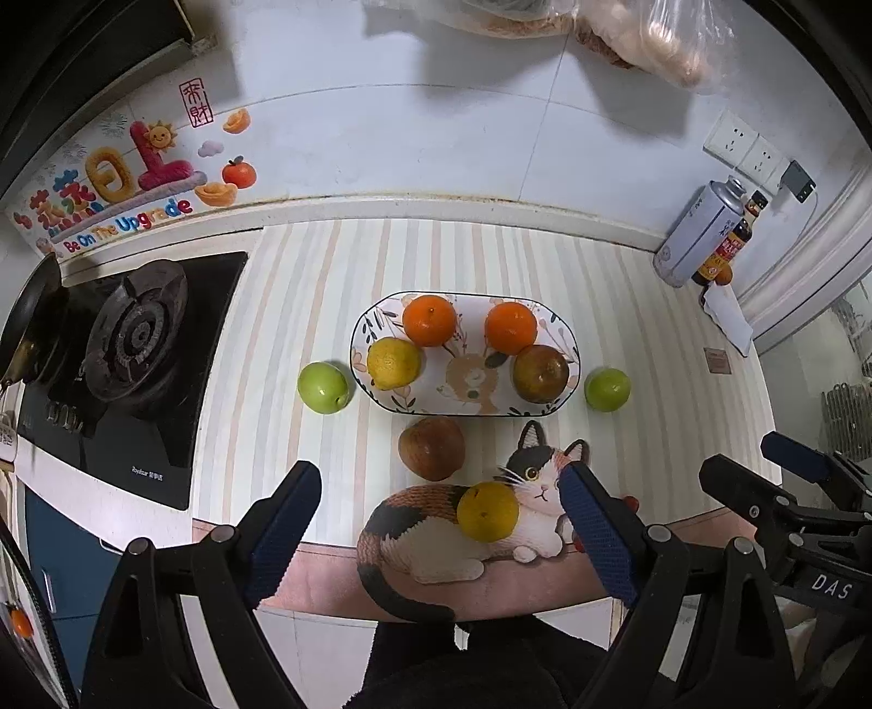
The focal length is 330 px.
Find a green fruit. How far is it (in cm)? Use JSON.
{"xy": [606, 387], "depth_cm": 36.5}
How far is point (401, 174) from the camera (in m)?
0.436
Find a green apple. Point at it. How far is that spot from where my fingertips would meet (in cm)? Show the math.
Where the fingertips would meet: pixel (437, 458), depth ≈ 13.1 cm
Green apple: pixel (322, 387), depth ≈ 33.9 cm
Ahead = object depth - fingertip depth = 33.9 - 13.1 = 20.8 cm
Right of the fingertips ≈ -12.3 cm
Down from the fingertips ≈ -1.8 cm
Straight-line distance = sqrt(ahead^2 + right^2 + down^2) = sqrt(20.8^2 + (-12.3)^2 + (-1.8)^2) = 24.2 cm
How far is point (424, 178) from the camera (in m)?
0.443
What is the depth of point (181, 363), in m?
0.380
